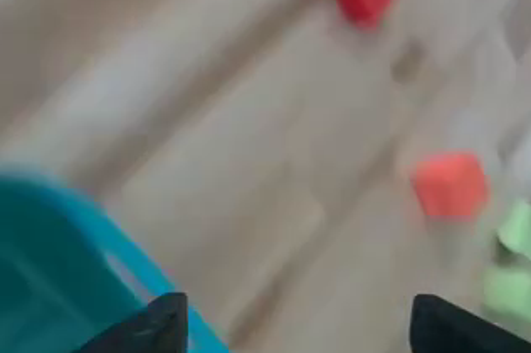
What would you say the width of the orange block near (447, 177) is (centimetres)? Answer: 4.0
Need depth of the orange block near (447, 177) from the camera. (in centimetres) Answer: 32.0
